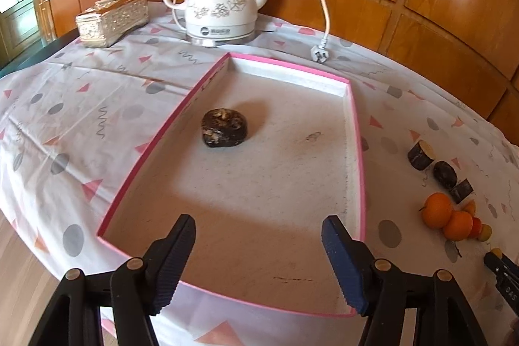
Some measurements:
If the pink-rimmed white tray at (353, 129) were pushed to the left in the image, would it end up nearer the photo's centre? yes
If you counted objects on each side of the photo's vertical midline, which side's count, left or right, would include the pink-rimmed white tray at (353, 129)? right
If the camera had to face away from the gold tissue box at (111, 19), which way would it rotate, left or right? right
